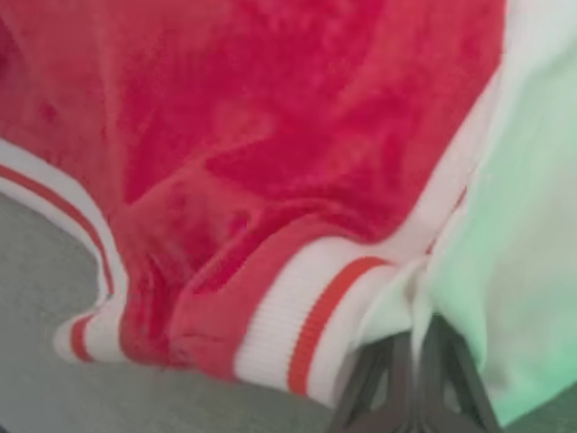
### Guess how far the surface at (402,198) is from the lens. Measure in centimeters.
13.2 centimeters, roughly.

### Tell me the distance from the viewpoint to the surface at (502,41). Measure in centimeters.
Roughly 12.7 centimeters.

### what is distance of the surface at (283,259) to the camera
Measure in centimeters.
I'd say 12.0 centimeters.

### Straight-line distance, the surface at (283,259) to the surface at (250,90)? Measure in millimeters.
About 52 millimeters apart.

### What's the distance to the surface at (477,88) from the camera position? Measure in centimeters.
Looks like 12.9 centimeters.

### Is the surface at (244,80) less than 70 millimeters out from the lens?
No

